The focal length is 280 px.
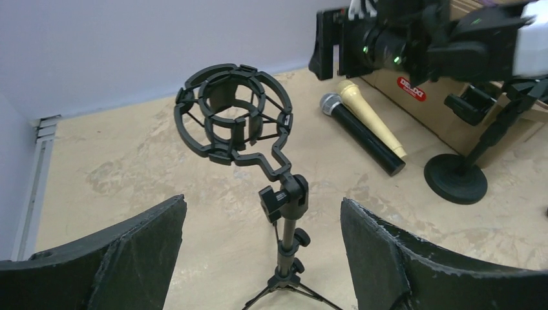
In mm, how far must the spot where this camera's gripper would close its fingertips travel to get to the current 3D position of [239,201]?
354

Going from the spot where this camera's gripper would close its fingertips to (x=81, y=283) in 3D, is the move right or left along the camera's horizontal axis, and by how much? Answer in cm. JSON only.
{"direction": "left", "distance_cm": 4.1}

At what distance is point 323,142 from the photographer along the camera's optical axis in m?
0.585

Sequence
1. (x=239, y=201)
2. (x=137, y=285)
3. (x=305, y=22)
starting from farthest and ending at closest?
1. (x=305, y=22)
2. (x=239, y=201)
3. (x=137, y=285)

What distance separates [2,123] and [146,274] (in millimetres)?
676

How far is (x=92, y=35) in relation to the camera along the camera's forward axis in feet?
1.781

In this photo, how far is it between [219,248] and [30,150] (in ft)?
1.601

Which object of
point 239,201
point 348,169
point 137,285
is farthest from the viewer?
point 348,169

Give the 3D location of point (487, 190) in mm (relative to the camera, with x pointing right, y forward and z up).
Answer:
(391, 513, -62)

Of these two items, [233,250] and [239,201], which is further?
[239,201]

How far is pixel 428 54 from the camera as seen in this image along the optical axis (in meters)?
0.308

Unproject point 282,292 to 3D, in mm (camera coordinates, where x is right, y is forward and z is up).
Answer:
(6, 401, -195)

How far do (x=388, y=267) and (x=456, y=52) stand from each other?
292 mm

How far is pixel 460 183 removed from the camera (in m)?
0.505

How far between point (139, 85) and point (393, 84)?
59.5 cm

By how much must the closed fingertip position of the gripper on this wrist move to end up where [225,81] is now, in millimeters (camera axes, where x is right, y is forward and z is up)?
(-35, 81, 87)

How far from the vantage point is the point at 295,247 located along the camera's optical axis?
287 millimetres

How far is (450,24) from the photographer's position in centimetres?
29.4

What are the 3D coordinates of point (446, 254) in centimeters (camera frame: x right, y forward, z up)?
(4.7, 7.8, -2.8)

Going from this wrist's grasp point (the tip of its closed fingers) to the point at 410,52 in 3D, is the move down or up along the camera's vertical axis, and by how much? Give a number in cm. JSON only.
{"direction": "up", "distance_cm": 14.6}

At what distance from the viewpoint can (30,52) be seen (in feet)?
1.739

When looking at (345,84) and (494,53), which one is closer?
(494,53)

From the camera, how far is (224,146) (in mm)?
205

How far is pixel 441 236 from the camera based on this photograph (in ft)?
1.502

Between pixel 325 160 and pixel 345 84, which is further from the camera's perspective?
pixel 345 84

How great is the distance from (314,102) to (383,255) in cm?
60.1

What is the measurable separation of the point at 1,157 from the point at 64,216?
18.7 centimetres
